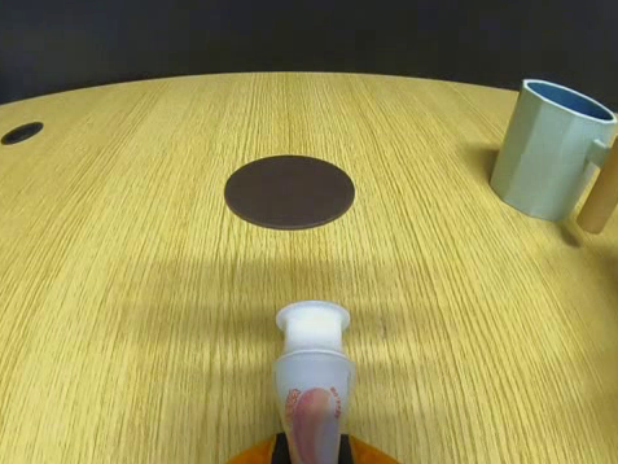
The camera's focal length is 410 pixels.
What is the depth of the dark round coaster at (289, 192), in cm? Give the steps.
Actual size ≈ 9.4 cm
Opposite edges: (223, 193), (354, 193)
Apparent size = 354 − 223 = 131 px
Depth = focal length × actual size / apparent size = 410 × 9.4 / 131 = 29.4 cm
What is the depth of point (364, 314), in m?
0.221
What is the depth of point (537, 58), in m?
0.458
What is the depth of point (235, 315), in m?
0.217
